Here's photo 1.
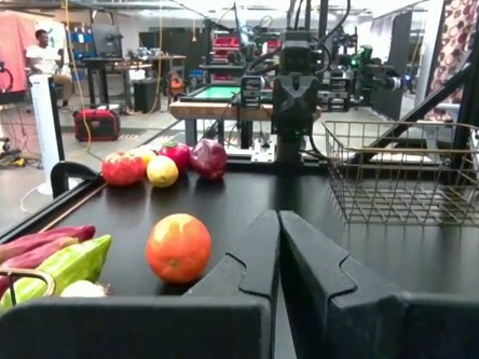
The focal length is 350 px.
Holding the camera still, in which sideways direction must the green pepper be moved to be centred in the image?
Right.

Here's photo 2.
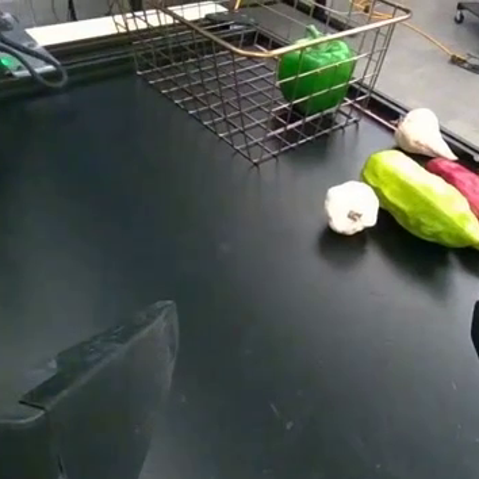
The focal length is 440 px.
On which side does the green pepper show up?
Right.

